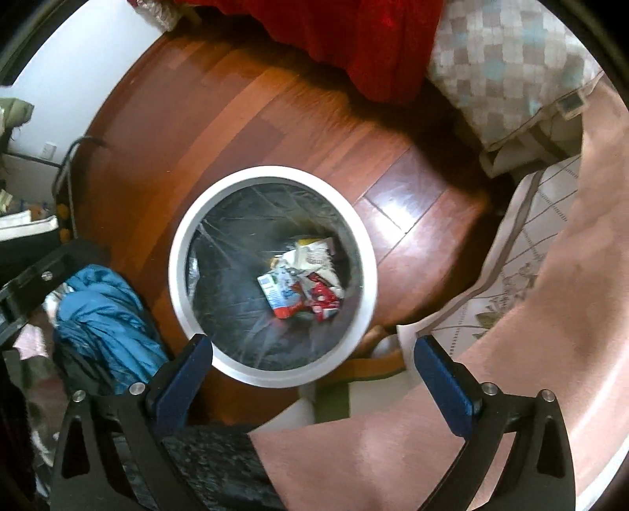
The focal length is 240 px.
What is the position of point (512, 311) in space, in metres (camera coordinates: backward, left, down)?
(-0.150, -0.169, 0.038)

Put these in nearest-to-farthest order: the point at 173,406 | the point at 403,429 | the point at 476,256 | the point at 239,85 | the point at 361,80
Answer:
the point at 173,406 < the point at 403,429 < the point at 361,80 < the point at 476,256 < the point at 239,85

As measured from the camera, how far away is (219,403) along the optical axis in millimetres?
567

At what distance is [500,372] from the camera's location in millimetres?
119

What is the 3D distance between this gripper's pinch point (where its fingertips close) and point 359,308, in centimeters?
10.8

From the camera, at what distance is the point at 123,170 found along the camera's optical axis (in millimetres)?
664

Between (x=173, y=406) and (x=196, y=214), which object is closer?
(x=173, y=406)

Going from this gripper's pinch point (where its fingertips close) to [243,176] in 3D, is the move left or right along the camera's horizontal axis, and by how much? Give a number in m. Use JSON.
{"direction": "left", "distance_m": 0.079}

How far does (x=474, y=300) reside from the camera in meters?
0.25

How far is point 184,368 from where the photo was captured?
0.08 m

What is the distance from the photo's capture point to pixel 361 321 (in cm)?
22.6

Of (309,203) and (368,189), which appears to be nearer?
(309,203)

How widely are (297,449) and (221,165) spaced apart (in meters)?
0.62

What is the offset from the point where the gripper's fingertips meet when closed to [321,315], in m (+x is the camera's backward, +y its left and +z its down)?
(-0.247, -0.013, 0.039)

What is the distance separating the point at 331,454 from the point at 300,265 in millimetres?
259

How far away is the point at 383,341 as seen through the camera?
374mm

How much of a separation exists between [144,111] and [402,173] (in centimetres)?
99.3

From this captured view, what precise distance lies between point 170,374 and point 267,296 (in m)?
0.36

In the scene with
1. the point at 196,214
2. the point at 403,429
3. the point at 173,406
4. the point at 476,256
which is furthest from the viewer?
the point at 476,256

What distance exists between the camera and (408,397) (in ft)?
0.55

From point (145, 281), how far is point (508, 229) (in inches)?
34.65

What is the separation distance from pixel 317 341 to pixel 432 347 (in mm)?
233

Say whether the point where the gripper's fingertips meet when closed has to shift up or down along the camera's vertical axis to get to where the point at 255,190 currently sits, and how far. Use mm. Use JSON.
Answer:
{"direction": "up", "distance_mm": 129}

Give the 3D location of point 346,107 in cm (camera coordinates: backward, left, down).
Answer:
(-49.3, -8.2, -38.4)

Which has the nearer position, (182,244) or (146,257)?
(182,244)

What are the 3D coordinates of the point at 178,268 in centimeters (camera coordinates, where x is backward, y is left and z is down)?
(-27.4, 16.9, 0.2)

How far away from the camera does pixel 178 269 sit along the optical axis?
27.5 centimetres
